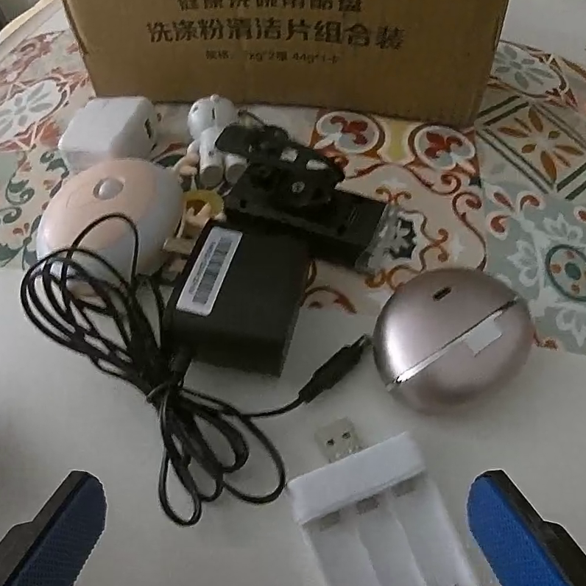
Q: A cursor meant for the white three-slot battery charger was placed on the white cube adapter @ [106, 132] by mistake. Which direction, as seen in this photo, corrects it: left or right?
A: Right
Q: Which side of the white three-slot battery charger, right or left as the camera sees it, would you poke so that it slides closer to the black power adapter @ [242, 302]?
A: Right
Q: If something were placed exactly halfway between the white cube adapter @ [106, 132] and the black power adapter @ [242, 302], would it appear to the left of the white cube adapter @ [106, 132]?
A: No
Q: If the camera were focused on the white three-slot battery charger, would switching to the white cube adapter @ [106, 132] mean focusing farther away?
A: Yes
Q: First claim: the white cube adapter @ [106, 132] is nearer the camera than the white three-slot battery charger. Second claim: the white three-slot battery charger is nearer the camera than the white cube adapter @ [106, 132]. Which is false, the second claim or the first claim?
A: The first claim
